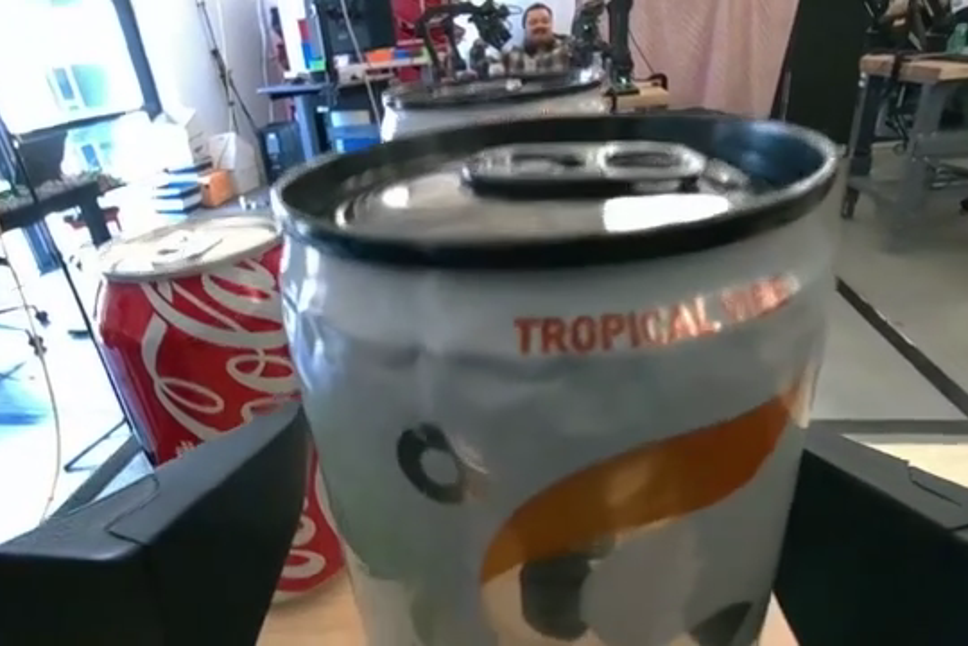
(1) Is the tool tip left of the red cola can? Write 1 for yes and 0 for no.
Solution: 0
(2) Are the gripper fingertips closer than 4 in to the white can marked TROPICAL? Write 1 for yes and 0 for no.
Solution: 1
